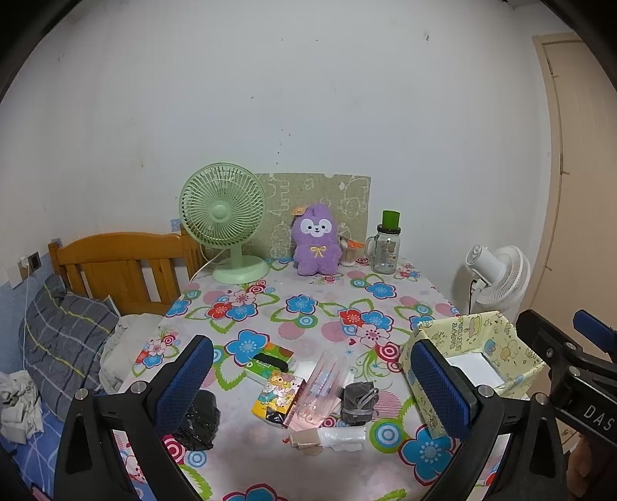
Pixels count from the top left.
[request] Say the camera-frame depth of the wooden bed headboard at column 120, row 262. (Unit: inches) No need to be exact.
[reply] approximately 28 in
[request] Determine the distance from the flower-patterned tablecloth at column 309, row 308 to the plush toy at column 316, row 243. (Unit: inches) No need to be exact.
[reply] approximately 8 in
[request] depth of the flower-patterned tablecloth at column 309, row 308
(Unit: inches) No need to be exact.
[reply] approximately 21 in
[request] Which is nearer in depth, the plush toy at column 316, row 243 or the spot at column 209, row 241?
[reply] the spot at column 209, row 241
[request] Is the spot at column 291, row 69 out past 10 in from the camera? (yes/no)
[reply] yes
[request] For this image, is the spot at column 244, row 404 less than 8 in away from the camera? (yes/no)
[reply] no
